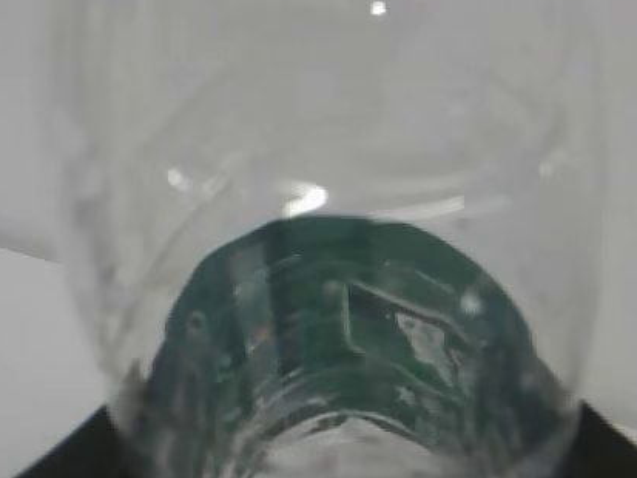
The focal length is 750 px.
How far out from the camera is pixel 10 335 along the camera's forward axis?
0.50m

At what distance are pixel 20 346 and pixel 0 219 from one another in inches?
5.26

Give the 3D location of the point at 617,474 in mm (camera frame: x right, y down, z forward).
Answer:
(31, 24, 79)

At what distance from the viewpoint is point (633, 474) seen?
7.9cm

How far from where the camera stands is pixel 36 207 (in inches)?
22.32

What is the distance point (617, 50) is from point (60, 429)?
366mm

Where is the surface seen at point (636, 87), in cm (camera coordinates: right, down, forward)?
(17.3, -8.3, 40.6)

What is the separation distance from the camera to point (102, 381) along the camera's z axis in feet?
1.52

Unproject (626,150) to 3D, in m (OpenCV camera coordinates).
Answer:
(0.175, -0.050, 0.424)

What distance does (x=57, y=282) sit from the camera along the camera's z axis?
55.6cm

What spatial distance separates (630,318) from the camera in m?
0.47

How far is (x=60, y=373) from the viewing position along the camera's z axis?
469 millimetres

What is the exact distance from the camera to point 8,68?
51.7 centimetres

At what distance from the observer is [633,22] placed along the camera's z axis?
1.280 ft
